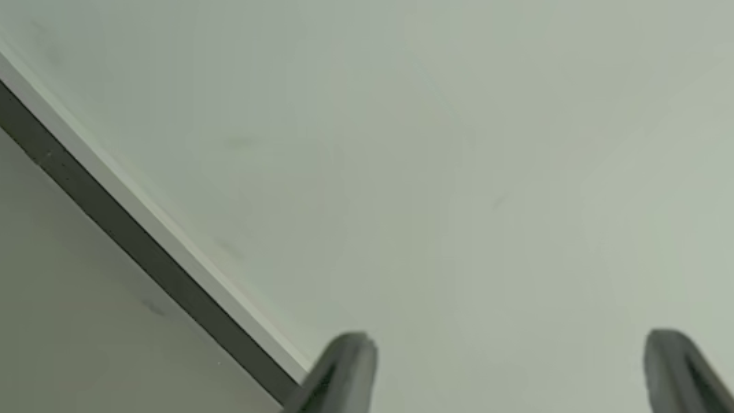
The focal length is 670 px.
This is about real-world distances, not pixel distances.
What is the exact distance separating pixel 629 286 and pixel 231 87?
45.9 centimetres

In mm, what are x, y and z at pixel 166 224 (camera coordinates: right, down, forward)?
(-214, 22, 787)

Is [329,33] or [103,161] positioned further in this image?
[103,161]

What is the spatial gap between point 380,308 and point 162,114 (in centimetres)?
30.2

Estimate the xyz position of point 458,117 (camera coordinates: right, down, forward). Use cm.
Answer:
(9.2, -8.8, 67.4)

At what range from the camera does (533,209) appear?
0.688 meters

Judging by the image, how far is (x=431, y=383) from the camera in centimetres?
79.5

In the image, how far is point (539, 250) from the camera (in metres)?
0.703

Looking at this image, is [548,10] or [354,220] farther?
[354,220]

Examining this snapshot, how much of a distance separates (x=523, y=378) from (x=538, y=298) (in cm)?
11.0

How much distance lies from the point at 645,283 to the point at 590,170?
143mm

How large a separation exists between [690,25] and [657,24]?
0.030m

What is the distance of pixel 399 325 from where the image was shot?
0.775 meters

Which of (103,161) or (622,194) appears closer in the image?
(622,194)

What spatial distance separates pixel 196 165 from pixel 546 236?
37.5 cm

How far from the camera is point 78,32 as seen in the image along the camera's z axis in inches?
28.86

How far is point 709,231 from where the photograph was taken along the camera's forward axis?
65.2cm

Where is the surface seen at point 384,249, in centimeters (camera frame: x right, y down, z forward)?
(2.0, 4.7, 74.3)

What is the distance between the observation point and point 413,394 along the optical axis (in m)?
0.807

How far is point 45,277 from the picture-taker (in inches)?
28.23

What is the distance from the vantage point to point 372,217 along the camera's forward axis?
733 millimetres
